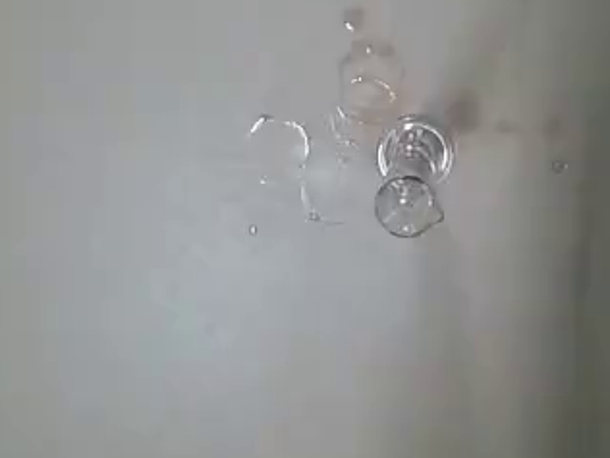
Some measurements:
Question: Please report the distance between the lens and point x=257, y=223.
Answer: It's about 615 mm away.

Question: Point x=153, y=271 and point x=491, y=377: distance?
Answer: They're about 296 mm apart.

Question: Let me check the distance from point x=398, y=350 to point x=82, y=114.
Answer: Approximately 321 mm.

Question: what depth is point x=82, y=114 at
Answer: Roughly 616 mm from the viewpoint.

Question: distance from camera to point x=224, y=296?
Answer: About 632 mm.

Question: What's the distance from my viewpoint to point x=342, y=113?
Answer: Maybe 587 mm.

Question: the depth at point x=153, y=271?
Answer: It's about 637 mm away.

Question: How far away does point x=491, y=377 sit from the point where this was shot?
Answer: The camera is 615 mm from point x=491, y=377.

